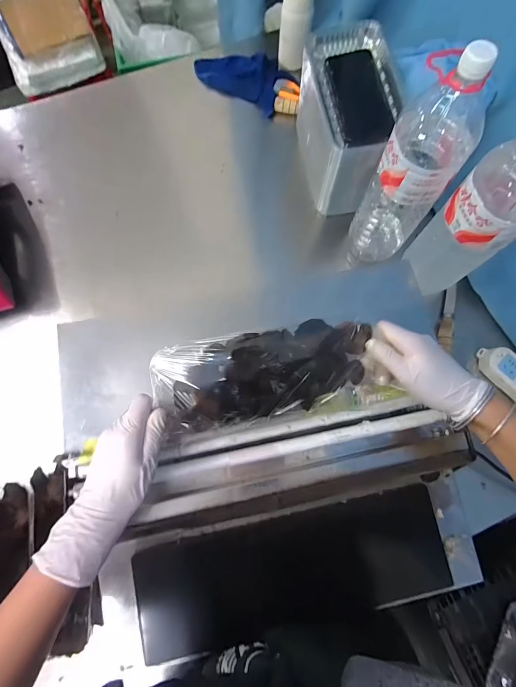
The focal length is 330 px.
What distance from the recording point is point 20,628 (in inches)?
10.56

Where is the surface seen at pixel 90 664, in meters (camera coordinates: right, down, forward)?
(-0.251, 0.481, 0.492)

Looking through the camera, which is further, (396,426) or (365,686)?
(396,426)

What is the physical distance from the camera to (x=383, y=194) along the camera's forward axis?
487mm

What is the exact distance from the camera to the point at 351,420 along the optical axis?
1.342ft

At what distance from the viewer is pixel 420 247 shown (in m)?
0.555

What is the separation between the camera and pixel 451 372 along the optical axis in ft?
1.053

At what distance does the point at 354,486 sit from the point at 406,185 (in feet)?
1.327

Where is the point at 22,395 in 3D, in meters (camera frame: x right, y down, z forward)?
(-0.427, 0.095, 0.596)

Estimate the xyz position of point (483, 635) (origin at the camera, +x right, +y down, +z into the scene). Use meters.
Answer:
(0.319, 0.413, 0.464)

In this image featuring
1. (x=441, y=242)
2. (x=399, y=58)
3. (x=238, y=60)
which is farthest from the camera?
(x=238, y=60)

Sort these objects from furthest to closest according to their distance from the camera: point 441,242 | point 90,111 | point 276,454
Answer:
point 90,111 → point 441,242 → point 276,454

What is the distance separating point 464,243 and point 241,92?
603 mm

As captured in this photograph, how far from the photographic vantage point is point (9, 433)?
1.914 feet

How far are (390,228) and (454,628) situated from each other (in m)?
0.649

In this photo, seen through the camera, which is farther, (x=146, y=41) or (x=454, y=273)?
(x=146, y=41)

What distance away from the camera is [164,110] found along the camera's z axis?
879 mm

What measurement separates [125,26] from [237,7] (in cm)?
33.4

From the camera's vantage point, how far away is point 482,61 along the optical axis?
13.14 inches

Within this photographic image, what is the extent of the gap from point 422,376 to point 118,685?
0.384 metres

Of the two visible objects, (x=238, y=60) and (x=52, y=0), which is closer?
(x=238, y=60)

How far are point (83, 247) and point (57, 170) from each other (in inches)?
15.69

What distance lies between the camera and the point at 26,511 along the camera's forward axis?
1.377 feet
